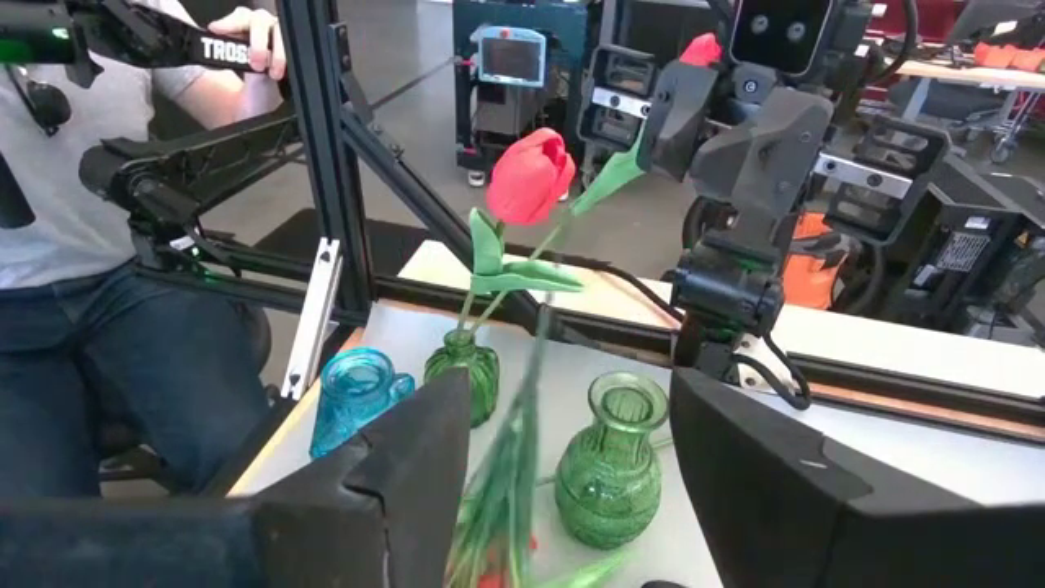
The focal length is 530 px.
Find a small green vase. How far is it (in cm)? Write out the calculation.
Location: (608, 474)
Edge pixels: (564, 456), (658, 464)
Span in the image = √((658 - 564)² + (464 - 456)²) = 94 px
True span ≈ 6.3 cm
Depth = focal length × true span / span in the image = 530 × 6.3 / 94 = 35.5 cm
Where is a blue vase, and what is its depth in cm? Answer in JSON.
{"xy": [364, 386], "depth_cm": 33.8}
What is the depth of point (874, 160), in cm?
25.6
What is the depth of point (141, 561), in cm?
3.5
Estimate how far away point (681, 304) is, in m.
0.47
